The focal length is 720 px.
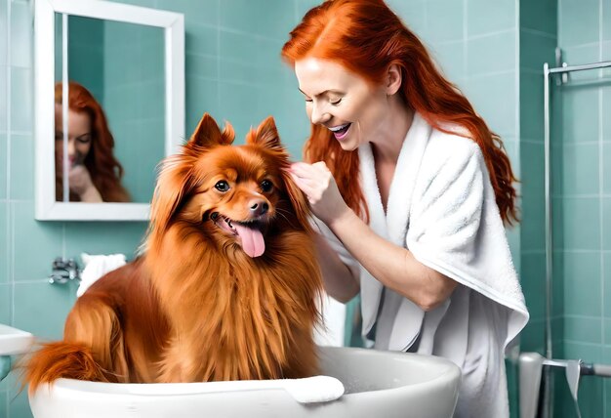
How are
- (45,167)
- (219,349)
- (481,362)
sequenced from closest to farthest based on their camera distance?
(219,349), (481,362), (45,167)

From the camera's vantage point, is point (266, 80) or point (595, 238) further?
point (266, 80)

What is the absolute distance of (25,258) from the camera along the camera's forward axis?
7.35 ft

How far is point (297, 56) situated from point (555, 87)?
1.44 meters

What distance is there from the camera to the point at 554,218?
247cm

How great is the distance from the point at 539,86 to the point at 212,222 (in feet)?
5.47

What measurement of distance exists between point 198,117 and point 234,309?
1.73 m

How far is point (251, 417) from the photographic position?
88 centimetres

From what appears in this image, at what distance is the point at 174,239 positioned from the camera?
3.44 ft

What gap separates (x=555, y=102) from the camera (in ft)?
8.09

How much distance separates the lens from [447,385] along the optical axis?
41.3 inches

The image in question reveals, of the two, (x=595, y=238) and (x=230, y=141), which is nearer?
(x=230, y=141)

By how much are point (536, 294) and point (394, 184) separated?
1.16 m

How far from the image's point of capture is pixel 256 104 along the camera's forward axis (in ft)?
9.46

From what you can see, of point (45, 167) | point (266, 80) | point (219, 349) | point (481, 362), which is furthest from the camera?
point (266, 80)

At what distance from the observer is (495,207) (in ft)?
4.55

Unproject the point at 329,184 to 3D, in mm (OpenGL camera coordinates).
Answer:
(40, 42, -1201)

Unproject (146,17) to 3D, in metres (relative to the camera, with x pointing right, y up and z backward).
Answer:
(-0.54, 0.66, -2.46)

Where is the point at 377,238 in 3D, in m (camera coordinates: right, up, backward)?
(0.13, -0.05, -1.28)

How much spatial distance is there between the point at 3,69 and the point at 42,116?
0.61 feet

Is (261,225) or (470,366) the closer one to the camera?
(261,225)

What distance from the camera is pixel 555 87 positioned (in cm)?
246

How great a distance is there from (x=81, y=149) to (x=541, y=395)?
1.67 meters
